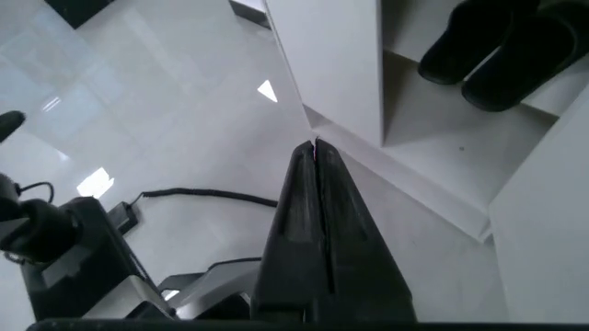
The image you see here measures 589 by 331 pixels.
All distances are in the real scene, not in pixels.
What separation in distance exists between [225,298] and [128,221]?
564 mm

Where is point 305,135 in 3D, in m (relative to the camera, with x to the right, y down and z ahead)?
(0.044, -0.089, 0.953)

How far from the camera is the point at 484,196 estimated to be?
23.04 inches

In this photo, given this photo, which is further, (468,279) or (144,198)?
(144,198)

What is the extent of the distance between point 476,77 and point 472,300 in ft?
1.541

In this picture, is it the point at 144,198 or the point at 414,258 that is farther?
the point at 144,198

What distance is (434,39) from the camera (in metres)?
0.491

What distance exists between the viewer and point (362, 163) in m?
0.847

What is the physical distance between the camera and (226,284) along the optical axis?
546 mm

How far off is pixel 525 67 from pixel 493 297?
47.6 cm

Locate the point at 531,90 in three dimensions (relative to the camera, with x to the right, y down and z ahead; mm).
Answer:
(322, -98, 397)

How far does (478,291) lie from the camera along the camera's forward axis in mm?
627

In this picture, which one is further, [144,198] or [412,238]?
[144,198]

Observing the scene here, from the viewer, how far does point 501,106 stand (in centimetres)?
40.3

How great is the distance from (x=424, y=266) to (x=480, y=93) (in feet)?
1.395

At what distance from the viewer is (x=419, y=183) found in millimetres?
734

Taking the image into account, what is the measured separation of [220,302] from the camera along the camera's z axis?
560 millimetres
